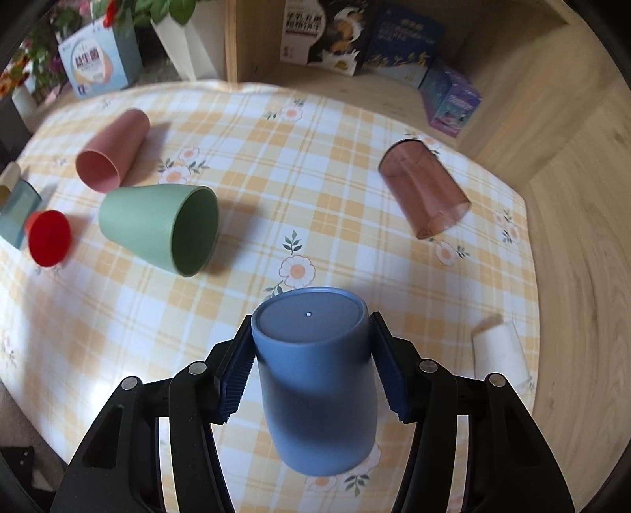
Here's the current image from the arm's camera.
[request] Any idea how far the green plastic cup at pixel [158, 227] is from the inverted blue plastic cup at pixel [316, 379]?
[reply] 0.136 m
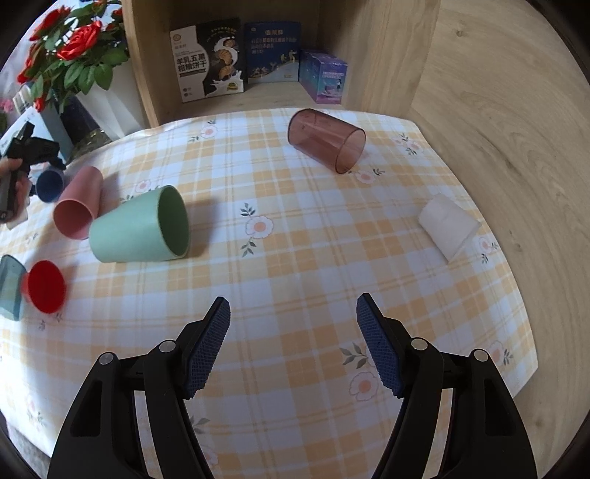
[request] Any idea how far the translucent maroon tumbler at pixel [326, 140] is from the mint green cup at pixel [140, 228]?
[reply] 0.230 m
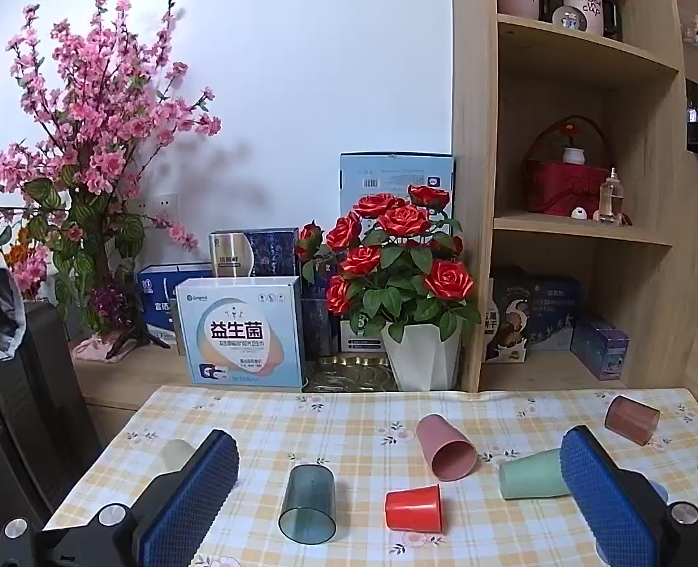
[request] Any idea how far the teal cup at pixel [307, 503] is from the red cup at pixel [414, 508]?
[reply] 0.126 m
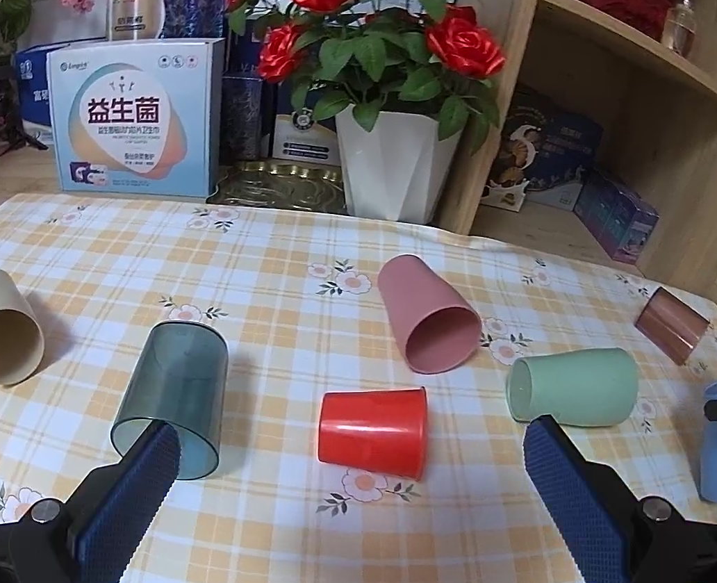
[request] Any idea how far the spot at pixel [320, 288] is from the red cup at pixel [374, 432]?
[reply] 0.209 m
